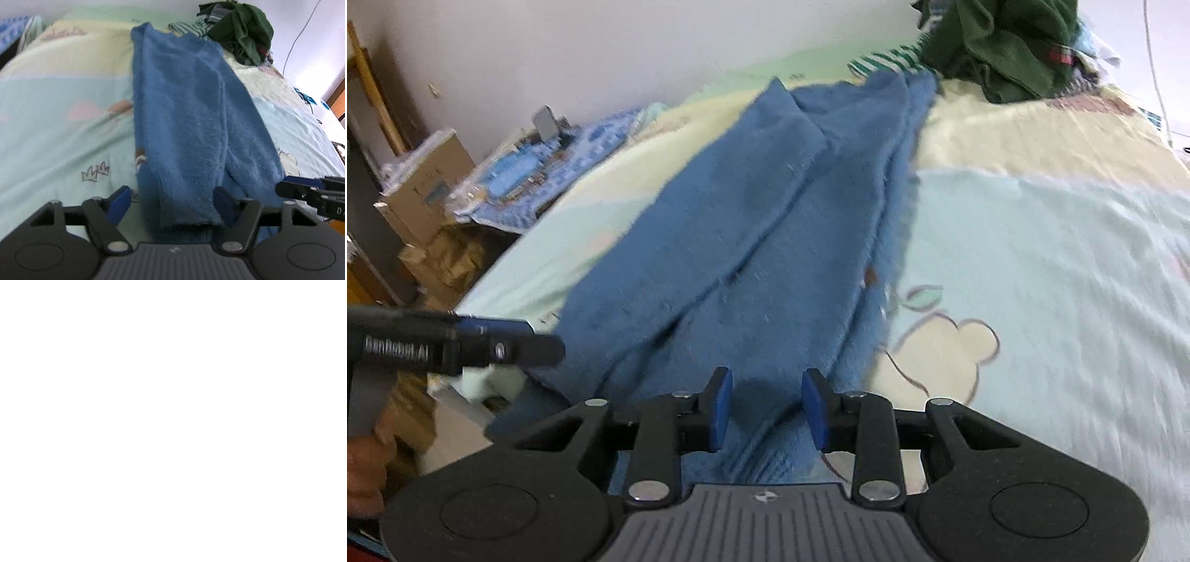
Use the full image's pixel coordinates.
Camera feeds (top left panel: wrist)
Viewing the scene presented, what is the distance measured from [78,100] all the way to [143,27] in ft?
0.969

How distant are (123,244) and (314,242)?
0.241 ft

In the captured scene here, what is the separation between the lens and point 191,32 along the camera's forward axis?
0.526m

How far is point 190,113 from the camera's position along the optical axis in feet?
0.845

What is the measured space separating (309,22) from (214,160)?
40.65 inches

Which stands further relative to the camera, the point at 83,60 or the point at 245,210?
the point at 83,60

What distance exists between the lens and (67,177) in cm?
17.5

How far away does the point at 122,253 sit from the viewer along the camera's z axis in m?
0.057

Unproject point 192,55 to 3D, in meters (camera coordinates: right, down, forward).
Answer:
(0.037, -0.163, 0.349)

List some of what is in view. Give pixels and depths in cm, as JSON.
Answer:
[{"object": "blue fleece garment", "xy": [189, 116], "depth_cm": 25.4}, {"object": "bed", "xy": [40, 131], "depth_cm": 19.8}]

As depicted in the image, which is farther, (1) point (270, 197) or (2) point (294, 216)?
(1) point (270, 197)

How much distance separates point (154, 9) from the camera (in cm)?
64.8

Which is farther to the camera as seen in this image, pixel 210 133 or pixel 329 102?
pixel 329 102

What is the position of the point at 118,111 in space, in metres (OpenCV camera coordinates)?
(-0.072, -0.038, 0.251)

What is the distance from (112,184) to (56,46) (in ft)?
1.135

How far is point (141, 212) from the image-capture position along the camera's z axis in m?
0.172

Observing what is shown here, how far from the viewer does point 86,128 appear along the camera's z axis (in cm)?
22.0

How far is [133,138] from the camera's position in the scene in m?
0.227
